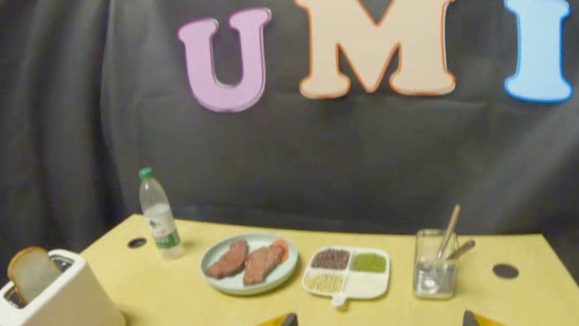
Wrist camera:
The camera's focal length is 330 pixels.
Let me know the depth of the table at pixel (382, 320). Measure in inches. Close to 18.8 inches.
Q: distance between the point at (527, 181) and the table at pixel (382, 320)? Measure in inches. Around 20.3 inches.
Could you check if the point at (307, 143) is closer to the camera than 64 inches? yep
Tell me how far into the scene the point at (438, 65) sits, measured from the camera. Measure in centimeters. Looks like 66.2 centimeters.
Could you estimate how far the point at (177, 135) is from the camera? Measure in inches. Looks like 38.7 inches.
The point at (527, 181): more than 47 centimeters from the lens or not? yep
